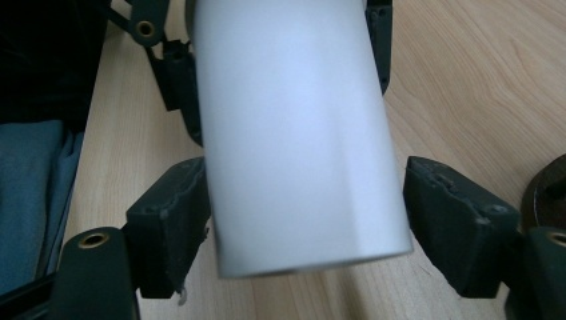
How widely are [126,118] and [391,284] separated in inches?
8.98

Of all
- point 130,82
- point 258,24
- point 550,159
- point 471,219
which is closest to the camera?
point 471,219

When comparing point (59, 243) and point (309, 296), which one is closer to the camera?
point (309, 296)

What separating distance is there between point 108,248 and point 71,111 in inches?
12.12

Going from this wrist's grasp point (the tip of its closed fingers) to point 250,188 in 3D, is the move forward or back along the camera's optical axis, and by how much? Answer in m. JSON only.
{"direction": "back", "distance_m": 0.027}

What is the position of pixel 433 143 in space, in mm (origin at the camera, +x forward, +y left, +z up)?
(189, -99, 11)

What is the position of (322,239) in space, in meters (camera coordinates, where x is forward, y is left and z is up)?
(0.080, -0.011, -0.022)

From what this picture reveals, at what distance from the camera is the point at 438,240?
0.261 feet

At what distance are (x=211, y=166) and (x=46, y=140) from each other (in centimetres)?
22.4

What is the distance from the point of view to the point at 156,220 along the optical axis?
2.57 inches

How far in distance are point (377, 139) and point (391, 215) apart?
0.024 meters

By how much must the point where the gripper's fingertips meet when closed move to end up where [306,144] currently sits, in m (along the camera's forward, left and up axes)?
(-0.028, 0.002, 0.011)

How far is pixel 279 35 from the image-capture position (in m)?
0.089

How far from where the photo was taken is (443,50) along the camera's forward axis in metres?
0.233

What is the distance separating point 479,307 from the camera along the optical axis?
0.134 meters

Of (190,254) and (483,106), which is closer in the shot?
(190,254)

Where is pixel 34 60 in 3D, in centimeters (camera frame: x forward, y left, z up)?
(29.8, 25.7, 10.3)

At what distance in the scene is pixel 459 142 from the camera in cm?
18.7

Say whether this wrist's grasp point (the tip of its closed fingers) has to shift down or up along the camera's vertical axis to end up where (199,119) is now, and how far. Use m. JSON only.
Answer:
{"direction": "up", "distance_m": 0.022}

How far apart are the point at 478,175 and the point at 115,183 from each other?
238 mm

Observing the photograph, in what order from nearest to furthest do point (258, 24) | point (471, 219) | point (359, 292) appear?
point (471, 219)
point (258, 24)
point (359, 292)

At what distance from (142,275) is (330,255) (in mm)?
48

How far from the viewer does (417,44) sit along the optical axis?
0.241 m

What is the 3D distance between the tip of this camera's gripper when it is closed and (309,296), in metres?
0.075

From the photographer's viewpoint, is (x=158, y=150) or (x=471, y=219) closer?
(x=471, y=219)

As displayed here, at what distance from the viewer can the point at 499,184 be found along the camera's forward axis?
169 millimetres

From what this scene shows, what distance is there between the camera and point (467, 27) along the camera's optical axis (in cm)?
24.4
